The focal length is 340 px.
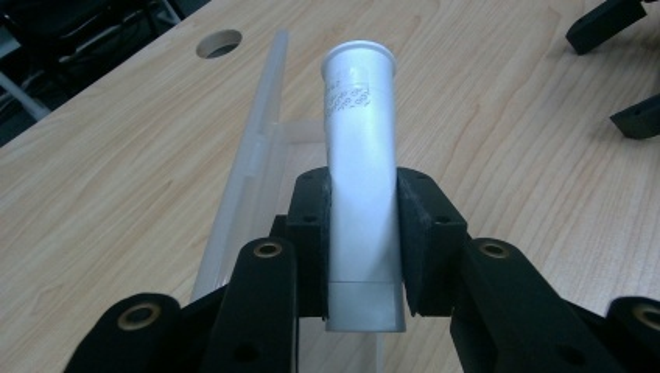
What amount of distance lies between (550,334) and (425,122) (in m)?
0.196

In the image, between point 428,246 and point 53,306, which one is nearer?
point 428,246

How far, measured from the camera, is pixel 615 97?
0.216 meters

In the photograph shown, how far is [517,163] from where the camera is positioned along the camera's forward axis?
201 mm

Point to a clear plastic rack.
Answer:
(254, 167)

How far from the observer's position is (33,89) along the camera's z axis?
141.8 cm

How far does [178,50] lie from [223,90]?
10.3 cm

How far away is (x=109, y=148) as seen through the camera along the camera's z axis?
0.279 m

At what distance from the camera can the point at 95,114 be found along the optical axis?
0.310m

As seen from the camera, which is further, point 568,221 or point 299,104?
point 299,104

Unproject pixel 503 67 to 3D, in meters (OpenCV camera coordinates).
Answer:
(0.129, -0.089, 0.249)

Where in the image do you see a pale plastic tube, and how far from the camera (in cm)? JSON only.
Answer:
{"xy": [358, 156], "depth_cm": 10.0}

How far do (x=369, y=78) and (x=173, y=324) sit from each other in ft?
0.295

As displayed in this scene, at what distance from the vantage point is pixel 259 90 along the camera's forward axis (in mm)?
145

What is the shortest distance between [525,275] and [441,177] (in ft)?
0.476

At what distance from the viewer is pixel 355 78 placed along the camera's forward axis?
11.2cm

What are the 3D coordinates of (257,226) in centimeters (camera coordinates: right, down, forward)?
(-4.5, 2.4, 20.8)

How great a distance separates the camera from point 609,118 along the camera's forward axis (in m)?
0.207
